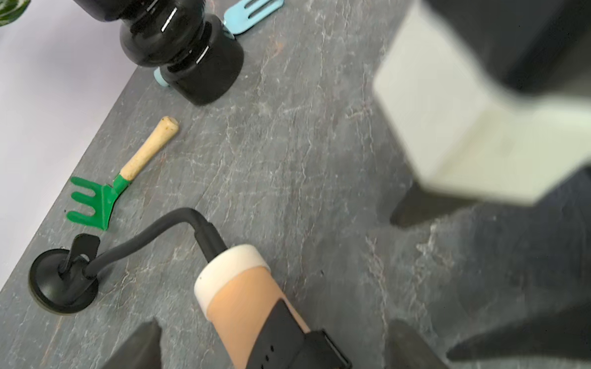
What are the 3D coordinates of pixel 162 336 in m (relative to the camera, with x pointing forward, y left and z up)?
(0.284, 0.112, -0.118)

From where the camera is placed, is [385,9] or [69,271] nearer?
[385,9]

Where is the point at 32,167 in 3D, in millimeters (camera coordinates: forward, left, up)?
(472, 399, 25)

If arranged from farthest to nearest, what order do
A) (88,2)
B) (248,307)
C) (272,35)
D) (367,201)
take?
(272,35), (88,2), (367,201), (248,307)

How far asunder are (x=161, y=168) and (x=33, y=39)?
296mm

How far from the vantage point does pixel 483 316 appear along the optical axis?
18.7 cm

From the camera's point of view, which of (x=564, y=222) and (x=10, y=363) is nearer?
(x=564, y=222)

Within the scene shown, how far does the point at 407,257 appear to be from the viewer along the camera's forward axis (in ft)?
0.705

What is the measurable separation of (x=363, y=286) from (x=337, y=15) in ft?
0.803

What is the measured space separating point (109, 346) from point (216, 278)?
0.639ft

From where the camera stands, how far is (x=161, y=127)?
1.195 feet

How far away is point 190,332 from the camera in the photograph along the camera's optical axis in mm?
271

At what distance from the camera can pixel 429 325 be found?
0.646ft

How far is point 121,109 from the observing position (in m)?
0.498

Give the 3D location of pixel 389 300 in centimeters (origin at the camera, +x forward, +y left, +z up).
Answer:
(21.1, -5.4, -6.2)

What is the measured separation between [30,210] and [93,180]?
5.09 inches

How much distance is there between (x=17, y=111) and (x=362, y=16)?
0.490 meters

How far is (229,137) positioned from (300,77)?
0.092 metres

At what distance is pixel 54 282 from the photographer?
12.64 inches

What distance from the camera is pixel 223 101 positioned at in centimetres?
36.8

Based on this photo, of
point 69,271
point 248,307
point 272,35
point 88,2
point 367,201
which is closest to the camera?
point 248,307

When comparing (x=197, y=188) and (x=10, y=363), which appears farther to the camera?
(x=10, y=363)

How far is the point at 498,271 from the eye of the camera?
0.625ft
